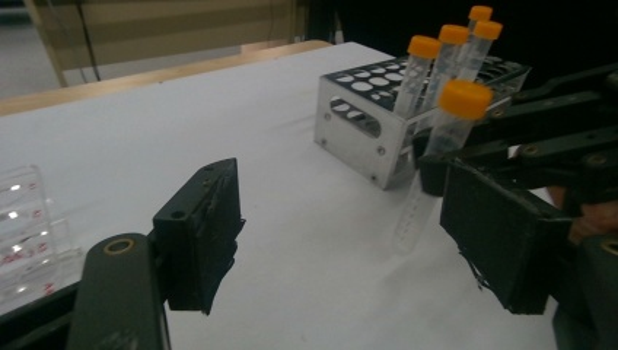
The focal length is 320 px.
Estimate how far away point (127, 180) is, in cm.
27.8
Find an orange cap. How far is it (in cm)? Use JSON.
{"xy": [467, 96], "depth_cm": 13.5}
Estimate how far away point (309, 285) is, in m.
0.210
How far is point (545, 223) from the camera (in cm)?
6.4
